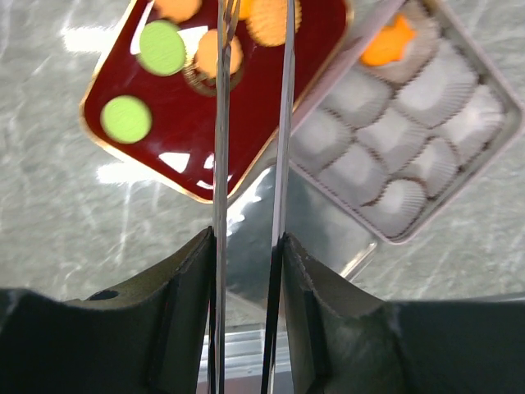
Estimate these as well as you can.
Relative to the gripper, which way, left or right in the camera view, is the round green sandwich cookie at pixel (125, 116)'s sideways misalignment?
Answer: Left
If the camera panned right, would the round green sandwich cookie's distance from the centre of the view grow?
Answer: Yes
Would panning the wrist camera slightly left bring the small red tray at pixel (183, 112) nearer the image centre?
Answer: Yes
